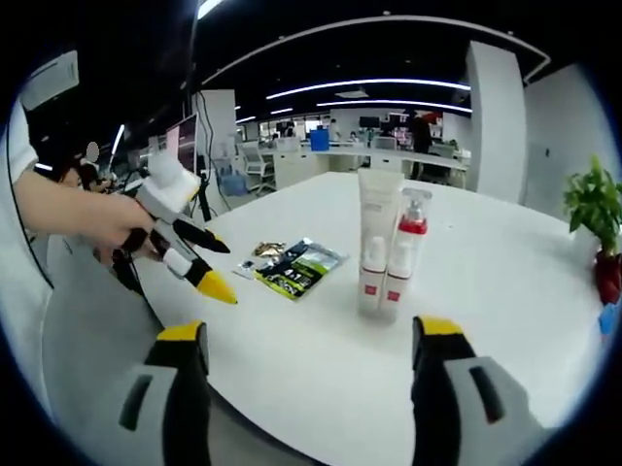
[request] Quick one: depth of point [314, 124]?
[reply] 5.20 meters
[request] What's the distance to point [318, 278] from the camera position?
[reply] 0.35 meters
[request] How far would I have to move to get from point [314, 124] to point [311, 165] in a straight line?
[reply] 3.24 meters
